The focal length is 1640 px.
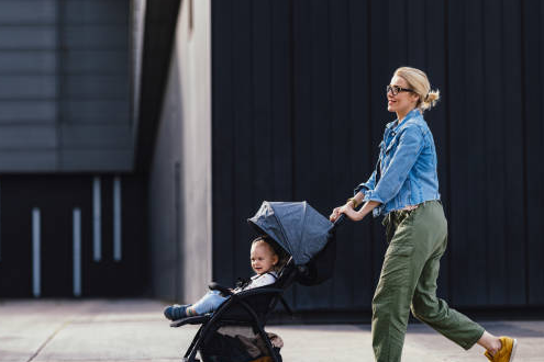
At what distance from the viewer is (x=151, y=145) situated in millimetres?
46613

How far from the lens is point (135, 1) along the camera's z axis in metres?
36.6

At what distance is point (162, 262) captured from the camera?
39216 millimetres

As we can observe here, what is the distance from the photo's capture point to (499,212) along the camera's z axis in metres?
16.9

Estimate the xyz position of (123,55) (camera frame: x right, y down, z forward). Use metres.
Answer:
(-4.43, -3.76, 48.91)

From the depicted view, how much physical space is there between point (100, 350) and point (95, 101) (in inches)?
1431

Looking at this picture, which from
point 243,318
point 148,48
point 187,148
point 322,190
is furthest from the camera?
point 148,48

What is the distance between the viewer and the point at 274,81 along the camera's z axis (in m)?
16.8

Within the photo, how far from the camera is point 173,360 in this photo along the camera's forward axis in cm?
1131

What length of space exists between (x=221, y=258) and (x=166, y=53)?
18.3 m

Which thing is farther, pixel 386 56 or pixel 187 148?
pixel 187 148

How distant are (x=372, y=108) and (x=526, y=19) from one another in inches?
77.0

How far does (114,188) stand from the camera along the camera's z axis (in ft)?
163

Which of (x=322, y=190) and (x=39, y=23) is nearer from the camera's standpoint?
(x=322, y=190)

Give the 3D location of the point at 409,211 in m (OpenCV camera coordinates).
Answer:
(0.68, 0.15, 8.11)

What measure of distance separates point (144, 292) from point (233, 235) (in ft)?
109

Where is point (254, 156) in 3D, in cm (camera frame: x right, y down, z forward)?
(-18, -25, 1675)

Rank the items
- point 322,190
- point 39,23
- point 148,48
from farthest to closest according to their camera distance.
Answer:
1. point 39,23
2. point 148,48
3. point 322,190

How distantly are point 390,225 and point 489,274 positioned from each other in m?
8.60

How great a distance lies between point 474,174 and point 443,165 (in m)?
0.33

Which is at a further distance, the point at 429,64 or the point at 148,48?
the point at 148,48

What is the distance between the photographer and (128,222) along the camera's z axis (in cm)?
4965

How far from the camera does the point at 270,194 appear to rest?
16679 mm
